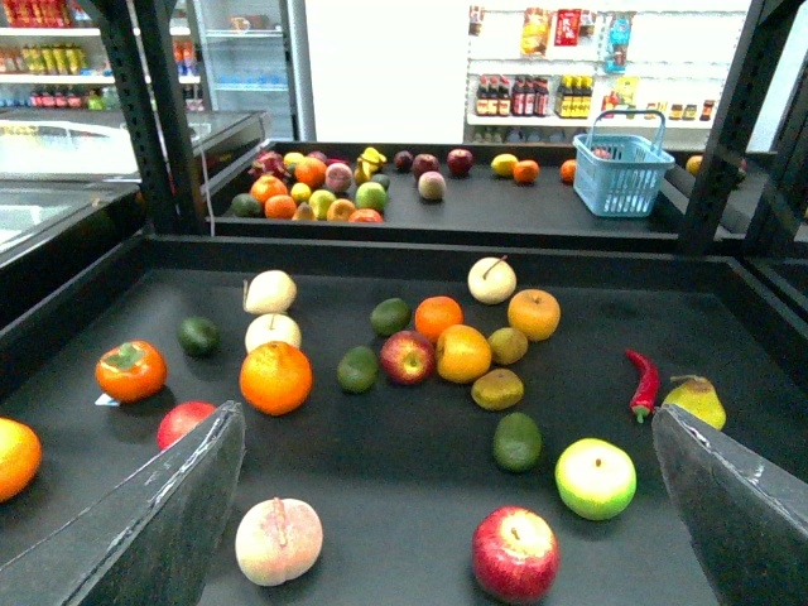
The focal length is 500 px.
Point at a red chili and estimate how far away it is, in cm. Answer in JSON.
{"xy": [643, 380], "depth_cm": 73.1}
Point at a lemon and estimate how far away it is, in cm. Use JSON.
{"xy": [505, 166], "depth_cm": 164.8}
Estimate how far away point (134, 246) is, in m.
1.035
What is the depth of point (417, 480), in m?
0.604
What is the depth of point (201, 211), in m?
1.112
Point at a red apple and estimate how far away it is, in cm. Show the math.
Position in the image: (514, 553)
Endpoints: (472, 555), (559, 555)
Apparent span = 559 - 472 = 87 px
Real span: about 8.1 cm
Depth = focal length * real span / apparent span = 500 * 8.1 / 87 = 46.6 cm
